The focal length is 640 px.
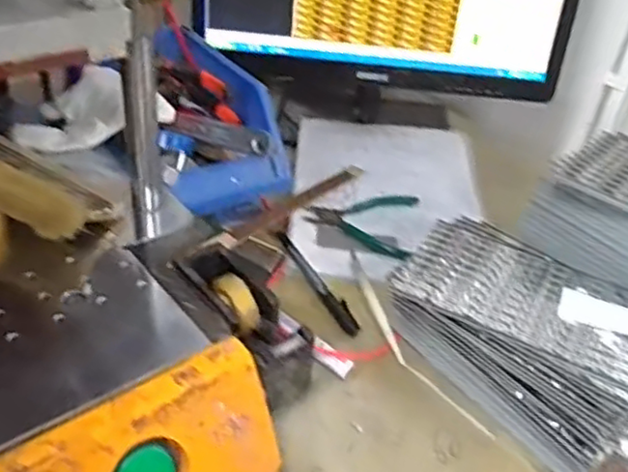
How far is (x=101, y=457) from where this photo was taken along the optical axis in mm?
358

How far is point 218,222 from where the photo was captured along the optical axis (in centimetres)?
63.8

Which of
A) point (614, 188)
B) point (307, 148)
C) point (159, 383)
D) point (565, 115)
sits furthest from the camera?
point (565, 115)

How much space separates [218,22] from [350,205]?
0.956 ft

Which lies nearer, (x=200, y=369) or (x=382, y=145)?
(x=200, y=369)

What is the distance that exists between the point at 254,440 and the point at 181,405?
0.061 meters

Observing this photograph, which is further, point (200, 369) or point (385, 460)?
point (385, 460)

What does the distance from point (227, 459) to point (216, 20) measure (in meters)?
0.556

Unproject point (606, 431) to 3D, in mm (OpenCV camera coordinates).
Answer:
(202, 135, 443)

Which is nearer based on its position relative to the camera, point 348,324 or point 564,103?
point 348,324

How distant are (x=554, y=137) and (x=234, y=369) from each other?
63.9cm

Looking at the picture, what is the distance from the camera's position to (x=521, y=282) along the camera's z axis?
0.525m

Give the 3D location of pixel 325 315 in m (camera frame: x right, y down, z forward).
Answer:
(0.010, 0.070, 0.567)

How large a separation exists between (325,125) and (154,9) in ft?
1.329

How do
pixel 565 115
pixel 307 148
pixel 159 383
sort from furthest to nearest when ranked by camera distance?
pixel 565 115 > pixel 307 148 > pixel 159 383

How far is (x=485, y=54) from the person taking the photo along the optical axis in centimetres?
76.1

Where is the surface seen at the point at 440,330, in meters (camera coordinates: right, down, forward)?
(0.102, 0.076, 0.521)

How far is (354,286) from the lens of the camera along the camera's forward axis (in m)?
0.586

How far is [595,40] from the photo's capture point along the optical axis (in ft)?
2.668

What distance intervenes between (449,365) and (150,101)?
31.1cm

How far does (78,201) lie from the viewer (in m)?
0.482

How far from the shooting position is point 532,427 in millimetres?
474

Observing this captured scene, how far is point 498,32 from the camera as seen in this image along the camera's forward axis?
2.461 ft
